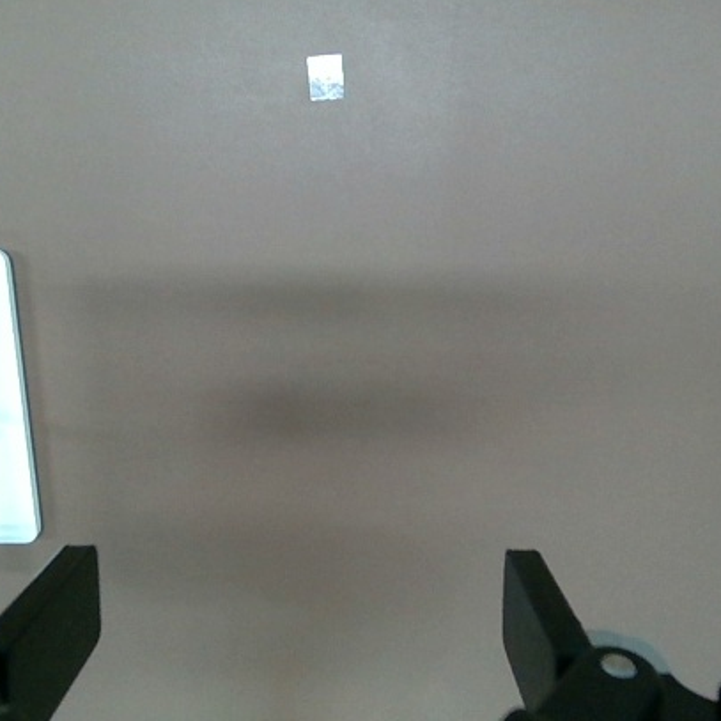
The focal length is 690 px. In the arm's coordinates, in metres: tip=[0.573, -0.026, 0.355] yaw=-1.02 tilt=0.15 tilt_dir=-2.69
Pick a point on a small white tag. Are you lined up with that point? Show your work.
Small white tag: pixel (326, 77)
Spot straight below the gripper: (340, 274)
Gap right in the image ≈ -0.007 m
Gap up in the image ≈ 0.142 m
Image right, in the arm's axes = (cos(yaw), sin(yaw)) = (cos(-1.02), sin(-1.02)) = (0.523, -0.852)
Image up, in the arm's axes = (-sin(yaw), cos(yaw)) = (0.852, 0.523)
Move = gap right × image right + gap up × image up = -0.007 × (0.523, -0.852) + 0.142 × (0.852, 0.523) = (0.117, 0.080) m
New position = tip + move = (0.573, -0.026) + (0.117, 0.080) = (0.690, 0.054) m
Length of the move = √(0.117² + 0.080²) = 0.142 m
Lined up (within 0.02 m)? 0.142 ≥ 0.02, so no
